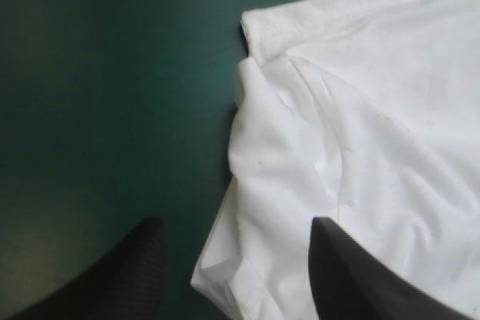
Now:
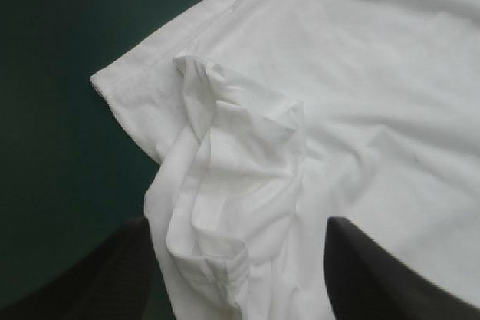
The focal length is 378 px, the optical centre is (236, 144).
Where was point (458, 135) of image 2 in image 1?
out of view
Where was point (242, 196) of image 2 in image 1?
[355, 211]
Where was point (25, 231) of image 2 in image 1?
[100, 151]
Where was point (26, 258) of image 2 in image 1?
[90, 183]
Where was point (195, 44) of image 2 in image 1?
[362, 23]
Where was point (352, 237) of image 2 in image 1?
on the gripper
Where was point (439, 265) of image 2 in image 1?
out of view
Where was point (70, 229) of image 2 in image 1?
[151, 169]
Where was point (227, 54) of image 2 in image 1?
[394, 49]
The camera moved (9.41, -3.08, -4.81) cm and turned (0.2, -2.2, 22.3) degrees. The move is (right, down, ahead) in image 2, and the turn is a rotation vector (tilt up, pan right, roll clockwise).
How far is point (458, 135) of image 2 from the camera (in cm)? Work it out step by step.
Match in image 1: out of view, so can't triangulate
Depth: about 29.7 cm
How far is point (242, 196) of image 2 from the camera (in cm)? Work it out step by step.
Match in image 1: (355, 211)
Lens distortion: small
Without the rotation = (355, 211) rotated by (-0.2, 2.2, -22.3) degrees = (388, 160)
Disparity in x = 388 - 242 = 146 px
Pixels from centre = 388 - 236 = 152 px
Depth = (focal length * move right - pixels from centre * move ahead) / disparity = (378 * 9.41 - 152 * (-4.81)) / 146 = (3556.98 - (-731.12)) / 146 = 4288.1 / 146 = 29.4 cm
